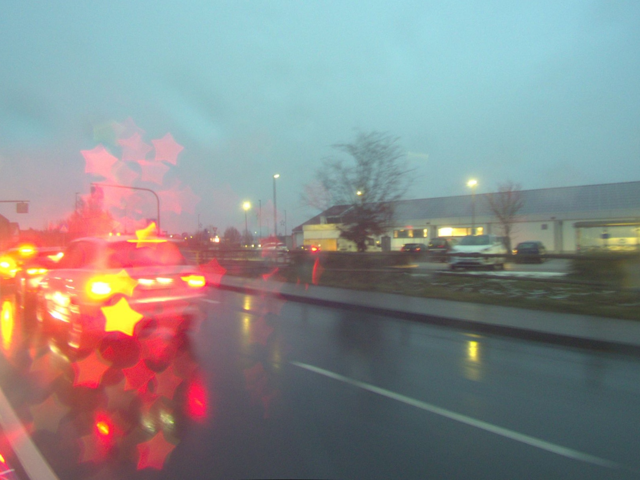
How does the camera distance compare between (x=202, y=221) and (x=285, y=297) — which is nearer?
(x=285, y=297)

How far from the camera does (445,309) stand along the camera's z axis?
30.3ft

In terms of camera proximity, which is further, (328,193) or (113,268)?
(328,193)

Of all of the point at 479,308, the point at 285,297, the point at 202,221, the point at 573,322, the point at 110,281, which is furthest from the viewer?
the point at 202,221

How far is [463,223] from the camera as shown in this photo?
4550 centimetres

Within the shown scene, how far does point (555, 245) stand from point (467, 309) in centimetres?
3744

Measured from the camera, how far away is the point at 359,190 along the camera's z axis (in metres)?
20.5

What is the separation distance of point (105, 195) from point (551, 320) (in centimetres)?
2960

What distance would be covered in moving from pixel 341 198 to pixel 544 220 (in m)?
29.8

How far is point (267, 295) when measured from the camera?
12.2 meters

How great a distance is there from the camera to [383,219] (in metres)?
20.8

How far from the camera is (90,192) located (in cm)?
2795

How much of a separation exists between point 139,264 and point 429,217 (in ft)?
146

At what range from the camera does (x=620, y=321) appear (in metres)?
7.55

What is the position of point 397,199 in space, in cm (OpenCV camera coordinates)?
(427, -221, 2245)

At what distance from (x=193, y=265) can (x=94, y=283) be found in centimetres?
139

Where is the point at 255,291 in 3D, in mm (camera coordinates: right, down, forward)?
(-2095, 1614, 12731)

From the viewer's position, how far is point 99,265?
16.9ft

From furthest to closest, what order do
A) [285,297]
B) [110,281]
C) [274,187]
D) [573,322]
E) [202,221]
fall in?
1. [202,221]
2. [274,187]
3. [285,297]
4. [573,322]
5. [110,281]

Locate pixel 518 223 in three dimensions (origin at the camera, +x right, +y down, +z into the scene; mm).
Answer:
(20189, -1643, 42522)

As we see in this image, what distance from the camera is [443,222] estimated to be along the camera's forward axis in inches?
1836

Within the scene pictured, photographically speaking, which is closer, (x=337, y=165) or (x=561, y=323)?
(x=561, y=323)

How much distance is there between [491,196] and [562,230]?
1289cm
